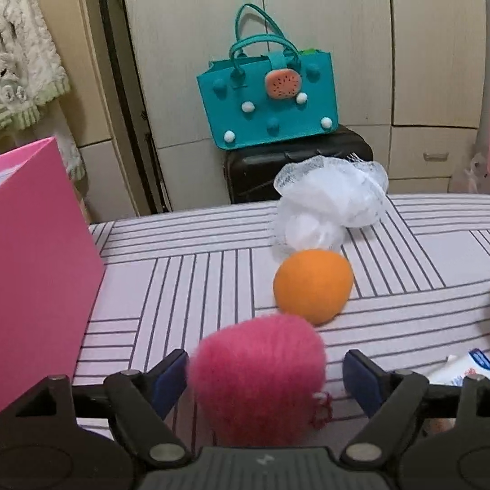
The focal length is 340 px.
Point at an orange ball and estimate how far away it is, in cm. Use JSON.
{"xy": [313, 285], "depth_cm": 16.8}
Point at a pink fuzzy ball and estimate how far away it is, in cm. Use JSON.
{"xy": [259, 381], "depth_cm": 12.3}
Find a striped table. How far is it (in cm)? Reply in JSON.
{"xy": [461, 251], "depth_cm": 22.3}
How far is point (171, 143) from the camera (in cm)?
87.4
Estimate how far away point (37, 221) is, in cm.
15.0
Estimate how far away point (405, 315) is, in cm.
18.5
